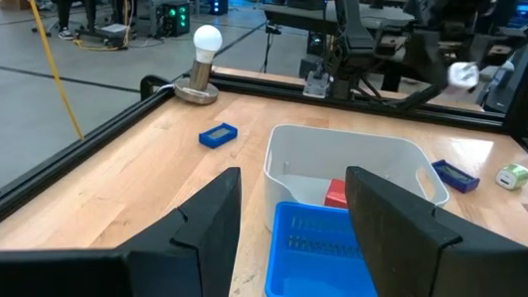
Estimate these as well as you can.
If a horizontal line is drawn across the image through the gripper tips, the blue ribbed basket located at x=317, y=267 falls below it.
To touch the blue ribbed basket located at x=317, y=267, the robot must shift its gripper 4.6 centimetres to the right, 19.8 centimetres down and 16.2 centimetres forward.
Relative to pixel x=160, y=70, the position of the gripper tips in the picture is lower.
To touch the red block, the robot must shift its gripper 8.0 centimetres to the right, 16.9 centimetres down and 24.9 centimetres forward.
